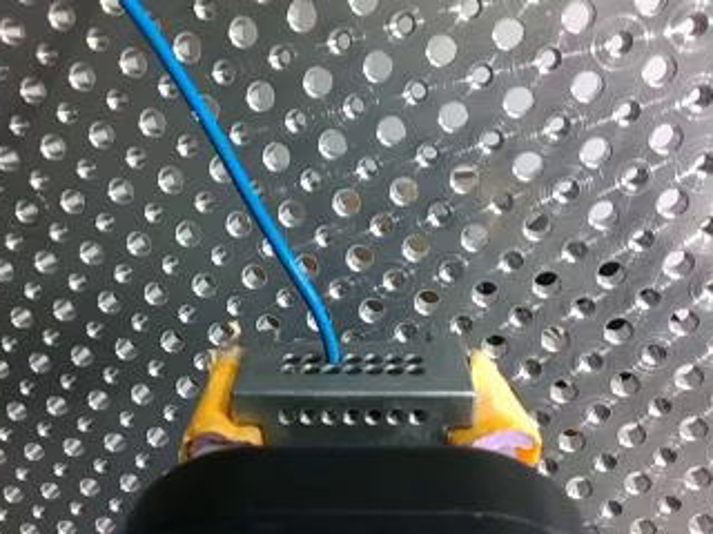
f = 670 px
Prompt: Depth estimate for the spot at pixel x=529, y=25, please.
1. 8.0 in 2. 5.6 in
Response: 1

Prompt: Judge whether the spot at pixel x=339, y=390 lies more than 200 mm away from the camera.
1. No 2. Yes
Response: 1

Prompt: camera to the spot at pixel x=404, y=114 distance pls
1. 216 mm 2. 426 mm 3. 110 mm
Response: 1

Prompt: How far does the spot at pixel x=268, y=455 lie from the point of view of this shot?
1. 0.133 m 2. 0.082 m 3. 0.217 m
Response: 2

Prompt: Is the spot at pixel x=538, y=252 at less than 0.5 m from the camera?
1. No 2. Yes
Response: 2

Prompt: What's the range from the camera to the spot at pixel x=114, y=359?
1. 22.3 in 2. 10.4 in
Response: 2

